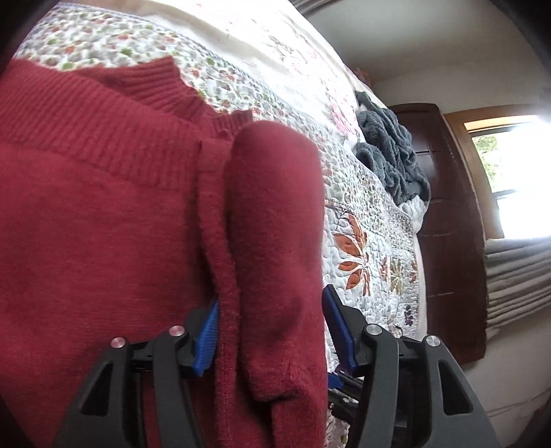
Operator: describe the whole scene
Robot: A dark red knitted garment lies over a white floral-patterned cover, with a fold sticking up between the gripper's black fingers. A crumpled grey cloth sits further back, next to a dark brown wooden panel. A bright window and pale walls are visible on the right, and the view is tilted.
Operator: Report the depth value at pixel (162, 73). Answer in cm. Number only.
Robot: 12.1
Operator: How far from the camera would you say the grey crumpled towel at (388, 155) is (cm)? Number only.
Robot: 70.2
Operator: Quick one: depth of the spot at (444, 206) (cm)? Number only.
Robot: 94.0
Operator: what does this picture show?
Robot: A close wrist-camera view of a ribbed knit garment on patterned bedding, with black gripper fingers reaching over it.
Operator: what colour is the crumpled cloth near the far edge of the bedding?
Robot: It's dark grey.
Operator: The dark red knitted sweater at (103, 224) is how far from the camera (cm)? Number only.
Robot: 7.9
